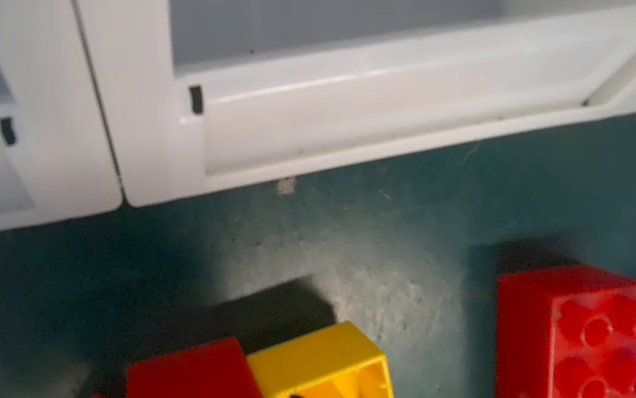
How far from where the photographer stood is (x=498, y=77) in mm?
95

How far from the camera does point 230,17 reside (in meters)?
0.108

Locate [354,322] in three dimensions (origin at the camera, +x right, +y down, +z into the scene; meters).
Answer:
(0.008, 0.034, 0.143)

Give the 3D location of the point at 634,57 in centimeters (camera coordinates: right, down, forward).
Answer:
(6.1, -2.8, 10.6)

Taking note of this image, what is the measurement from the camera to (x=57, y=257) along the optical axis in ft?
0.343

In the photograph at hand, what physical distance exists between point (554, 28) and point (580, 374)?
0.322 ft

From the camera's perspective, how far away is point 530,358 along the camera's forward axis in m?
0.152

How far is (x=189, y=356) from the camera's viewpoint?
0.114 meters

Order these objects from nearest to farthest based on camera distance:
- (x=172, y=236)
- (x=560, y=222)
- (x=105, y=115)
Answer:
(x=105, y=115) → (x=172, y=236) → (x=560, y=222)

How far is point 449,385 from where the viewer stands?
6.31 inches

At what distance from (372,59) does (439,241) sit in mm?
81

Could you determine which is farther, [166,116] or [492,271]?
[492,271]

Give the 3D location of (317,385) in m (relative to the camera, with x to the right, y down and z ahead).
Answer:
(-0.002, 0.044, 0.120)

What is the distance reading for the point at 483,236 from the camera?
15.4cm

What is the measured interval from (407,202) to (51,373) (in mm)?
112

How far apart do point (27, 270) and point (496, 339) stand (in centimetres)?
14.5

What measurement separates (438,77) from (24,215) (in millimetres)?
83

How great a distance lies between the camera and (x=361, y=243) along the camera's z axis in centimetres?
13.9

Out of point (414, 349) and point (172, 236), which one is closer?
point (172, 236)

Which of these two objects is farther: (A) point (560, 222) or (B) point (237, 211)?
(A) point (560, 222)

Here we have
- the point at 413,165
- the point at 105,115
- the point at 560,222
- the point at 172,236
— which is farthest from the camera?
the point at 560,222

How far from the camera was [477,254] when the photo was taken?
0.154 meters
